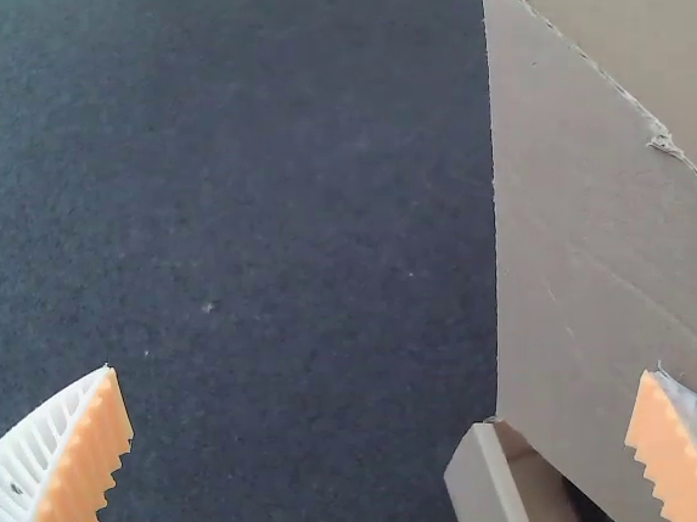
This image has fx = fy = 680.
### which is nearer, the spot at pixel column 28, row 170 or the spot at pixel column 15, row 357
The spot at pixel column 15, row 357 is nearer.

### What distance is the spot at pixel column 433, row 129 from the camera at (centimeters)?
That's 35.5 centimetres.

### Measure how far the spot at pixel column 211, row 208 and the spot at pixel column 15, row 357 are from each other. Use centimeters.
Roughly 12.9 centimetres.

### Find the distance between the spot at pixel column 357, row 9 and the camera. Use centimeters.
40.8 centimetres.

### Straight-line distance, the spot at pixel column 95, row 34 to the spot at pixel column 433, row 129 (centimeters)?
About 24.3 centimetres apart.

